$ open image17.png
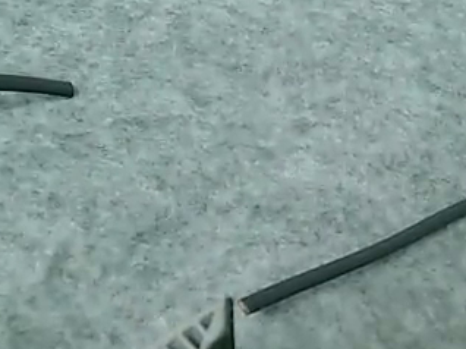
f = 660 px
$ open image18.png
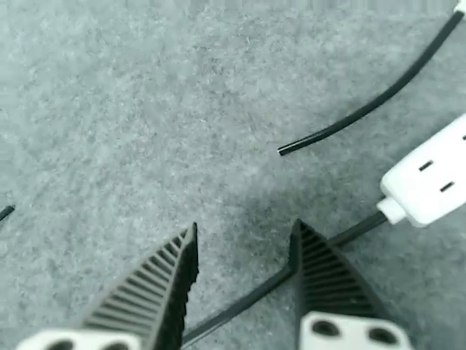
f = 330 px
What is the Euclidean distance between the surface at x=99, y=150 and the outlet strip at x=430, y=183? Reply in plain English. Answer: Estimated: 19.8 centimetres.
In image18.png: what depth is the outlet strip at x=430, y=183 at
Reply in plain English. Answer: The outlet strip at x=430, y=183 sits about 14.2 centimetres away.
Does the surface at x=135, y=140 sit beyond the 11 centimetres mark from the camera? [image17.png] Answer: yes
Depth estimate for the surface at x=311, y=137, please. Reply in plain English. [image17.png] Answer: It's 21.7 centimetres away.
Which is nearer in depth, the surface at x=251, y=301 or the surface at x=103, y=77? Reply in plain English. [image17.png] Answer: The surface at x=251, y=301.
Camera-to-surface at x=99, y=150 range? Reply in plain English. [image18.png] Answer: Close to 22.8 centimetres.
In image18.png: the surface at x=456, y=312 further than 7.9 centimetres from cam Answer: yes
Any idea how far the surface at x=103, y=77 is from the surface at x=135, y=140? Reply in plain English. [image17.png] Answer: About 2.9 centimetres, straight-line.
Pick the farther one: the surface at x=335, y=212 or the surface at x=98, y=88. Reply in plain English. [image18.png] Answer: It would be the surface at x=98, y=88.
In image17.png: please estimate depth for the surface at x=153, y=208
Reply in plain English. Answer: The camera is 19.4 centimetres from the surface at x=153, y=208.
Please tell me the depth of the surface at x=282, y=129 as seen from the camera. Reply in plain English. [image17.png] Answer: It's about 21.8 centimetres away.
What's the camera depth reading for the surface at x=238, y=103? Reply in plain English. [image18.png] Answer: Roughly 20.7 centimetres.
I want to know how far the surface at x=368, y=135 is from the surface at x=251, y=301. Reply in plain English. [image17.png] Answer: Best guess: 7.7 centimetres.
